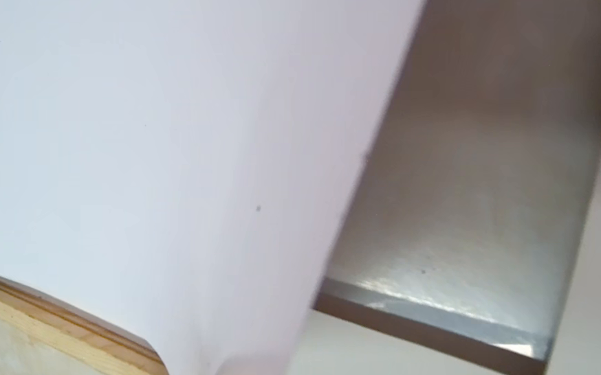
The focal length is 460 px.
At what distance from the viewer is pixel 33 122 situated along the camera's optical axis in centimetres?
19.6

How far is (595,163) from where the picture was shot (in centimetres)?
13.7

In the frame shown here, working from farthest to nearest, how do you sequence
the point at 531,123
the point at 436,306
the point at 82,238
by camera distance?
the point at 82,238
the point at 436,306
the point at 531,123

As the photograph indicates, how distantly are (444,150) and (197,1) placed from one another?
8.9 centimetres

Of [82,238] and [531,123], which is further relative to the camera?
[82,238]

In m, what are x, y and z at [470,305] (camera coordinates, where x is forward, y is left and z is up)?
(0.160, -0.051, -0.035)

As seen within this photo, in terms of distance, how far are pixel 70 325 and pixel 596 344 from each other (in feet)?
0.71

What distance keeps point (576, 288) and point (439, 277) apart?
0.114 ft

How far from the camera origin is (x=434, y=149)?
5.90 inches

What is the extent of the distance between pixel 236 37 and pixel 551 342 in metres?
0.13

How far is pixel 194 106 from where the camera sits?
16.0 cm

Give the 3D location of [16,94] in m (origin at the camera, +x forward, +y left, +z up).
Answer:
(0.196, 0.134, 0.041)

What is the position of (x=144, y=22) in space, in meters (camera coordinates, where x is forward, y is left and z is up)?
(0.158, 0.056, 0.056)

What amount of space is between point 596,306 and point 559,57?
65mm

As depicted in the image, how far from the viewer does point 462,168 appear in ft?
0.49

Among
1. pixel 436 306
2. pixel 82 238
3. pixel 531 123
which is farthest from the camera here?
pixel 82 238

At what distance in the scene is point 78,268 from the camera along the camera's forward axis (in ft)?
0.71

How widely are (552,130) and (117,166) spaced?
0.15 m

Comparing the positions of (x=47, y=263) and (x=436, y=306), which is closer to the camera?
(x=436, y=306)

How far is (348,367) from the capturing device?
0.18 meters

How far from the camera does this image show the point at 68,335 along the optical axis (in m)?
0.22

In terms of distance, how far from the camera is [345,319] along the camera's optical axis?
17.8 cm

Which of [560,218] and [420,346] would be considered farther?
[420,346]
